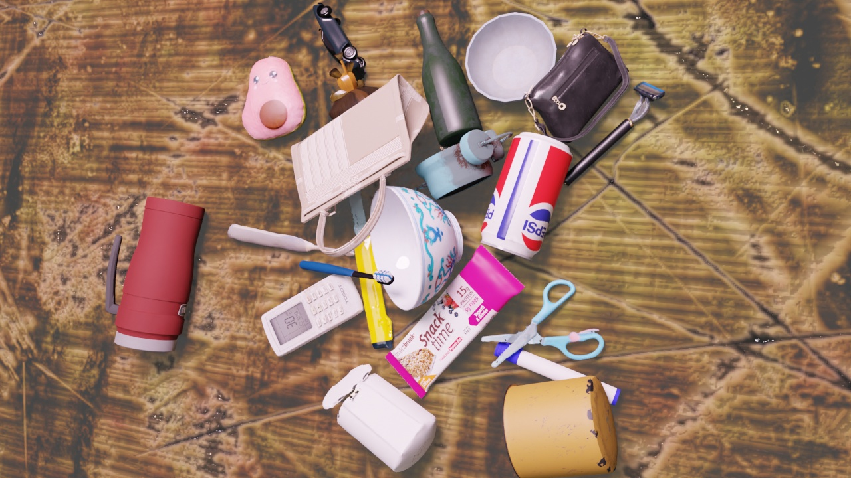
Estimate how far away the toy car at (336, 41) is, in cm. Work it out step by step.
Edges: (315, 4), (361, 80)
True size across the line of sight ≈ 11.5 cm
Apparent size = √((361 − 315)² + (80 − 4)²) = 89 px
Focal length ≈ 610 px
Distance from the camera = focal length × true size ÷ apparent size = 610 × 11.5 ÷ 89 = 78.8 cm
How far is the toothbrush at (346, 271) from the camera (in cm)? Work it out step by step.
Edges: (299, 262), (394, 280)
True size across the line of sight ≈ 11.8 cm
Apparent size = √((394 − 299)² + (280 − 262)²) = 97 px
Distance from the camera = focal length × true size ÷ apparent size = 610 × 11.8 ÷ 97 = 74.2 cm
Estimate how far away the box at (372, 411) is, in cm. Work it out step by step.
Edges: (339, 381), (425, 453)
True size across the line of sight ≈ 13.1 cm
Apparent size = √((425 − 339)² + (453 − 381)²) = 112 px
Distance from the camera = focal length × true size ÷ apparent size = 610 × 13.1 ÷ 112 = 71.3 cm
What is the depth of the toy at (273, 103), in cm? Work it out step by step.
Edges: (273, 56), (273, 139)
True size across the line of sight ≈ 11.1 cm
Apparent size = 139 − 56 = 83 px
Distance from the camera = focal length × true size ÷ apparent size = 610 × 11.1 ÷ 83 = 81.6 cm
